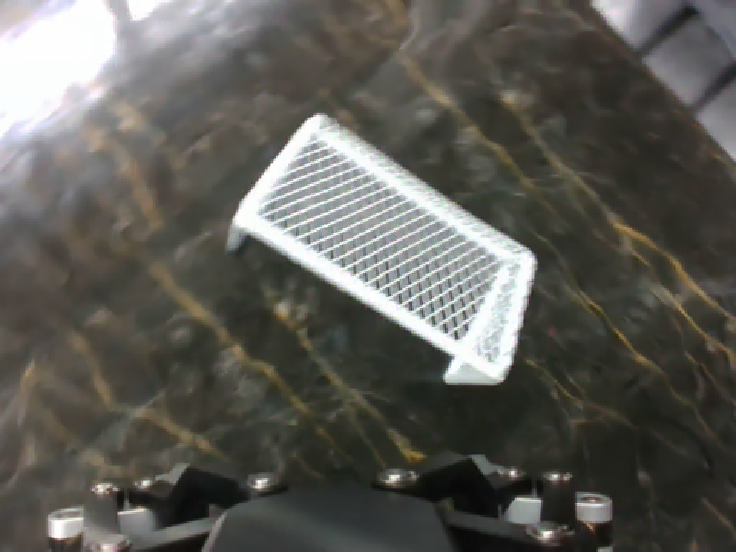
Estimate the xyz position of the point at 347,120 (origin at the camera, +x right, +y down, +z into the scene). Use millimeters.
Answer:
(-9, -70, 312)

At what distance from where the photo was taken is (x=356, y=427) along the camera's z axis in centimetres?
29.2

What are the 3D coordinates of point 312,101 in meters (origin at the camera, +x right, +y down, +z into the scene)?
(-0.025, -0.078, 0.309)

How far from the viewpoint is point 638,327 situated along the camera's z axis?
1.084 feet

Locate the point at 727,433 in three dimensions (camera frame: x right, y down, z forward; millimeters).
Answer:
(168, 73, 333)

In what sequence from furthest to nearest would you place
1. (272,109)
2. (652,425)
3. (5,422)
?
(652,425) → (272,109) → (5,422)

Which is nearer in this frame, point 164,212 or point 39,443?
point 39,443

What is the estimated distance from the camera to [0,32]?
0.28m

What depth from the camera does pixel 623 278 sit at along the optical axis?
0.33 metres

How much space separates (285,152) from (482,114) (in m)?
0.11

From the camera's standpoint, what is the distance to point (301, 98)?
0.31 metres

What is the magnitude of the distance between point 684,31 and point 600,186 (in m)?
0.10

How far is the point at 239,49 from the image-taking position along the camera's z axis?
0.999 feet

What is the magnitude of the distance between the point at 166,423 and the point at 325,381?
67 millimetres

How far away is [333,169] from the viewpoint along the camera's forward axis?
30.4 cm

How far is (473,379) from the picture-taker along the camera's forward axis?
0.890 ft

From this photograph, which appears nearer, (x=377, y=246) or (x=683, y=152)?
(x=377, y=246)

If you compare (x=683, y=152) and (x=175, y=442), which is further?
(x=683, y=152)

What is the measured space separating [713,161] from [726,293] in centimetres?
6.6

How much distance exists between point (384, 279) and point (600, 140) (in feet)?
0.43

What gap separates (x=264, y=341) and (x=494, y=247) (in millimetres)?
110

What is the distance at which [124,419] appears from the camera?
0.27m

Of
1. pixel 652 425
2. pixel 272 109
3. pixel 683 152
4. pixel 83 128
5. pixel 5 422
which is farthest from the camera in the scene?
pixel 683 152
